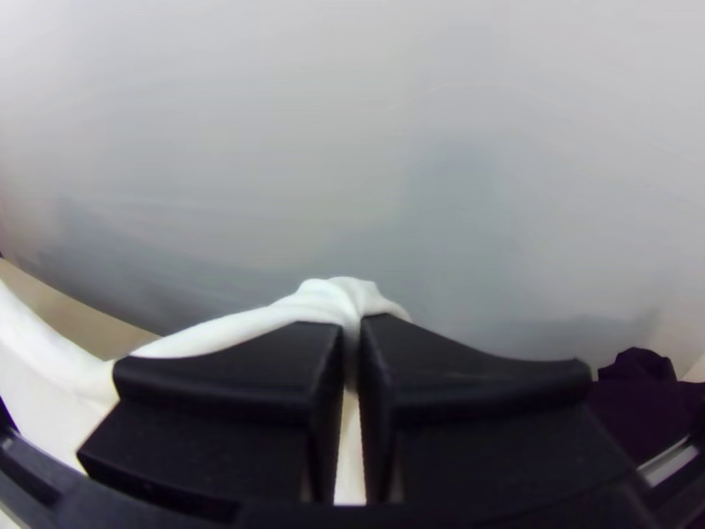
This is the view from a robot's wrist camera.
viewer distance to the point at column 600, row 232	276mm
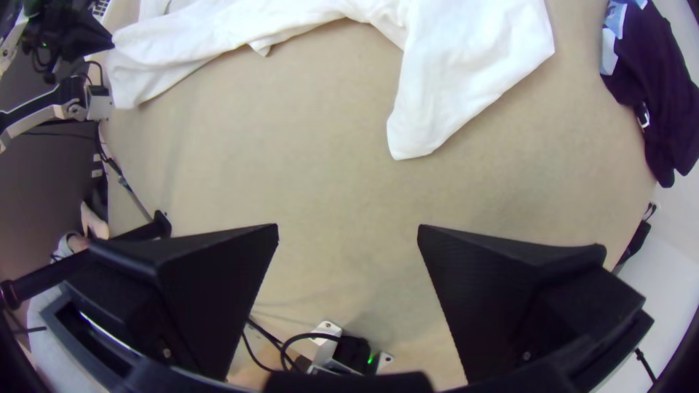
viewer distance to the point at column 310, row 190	256mm
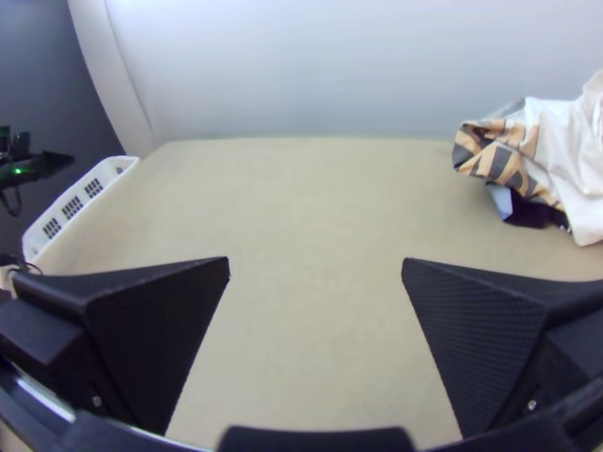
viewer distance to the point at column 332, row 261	344mm
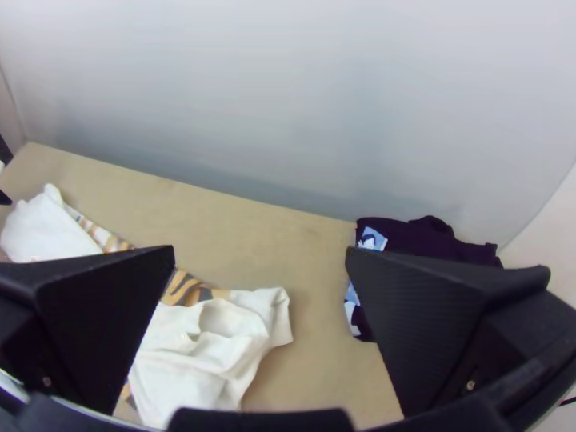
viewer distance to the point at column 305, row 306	405mm
